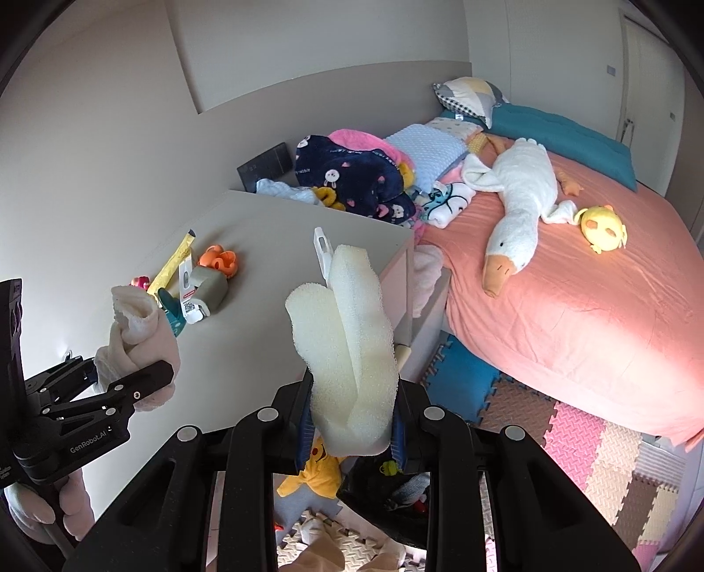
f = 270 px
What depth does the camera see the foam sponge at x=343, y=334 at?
9.8cm
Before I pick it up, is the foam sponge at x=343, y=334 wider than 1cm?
yes
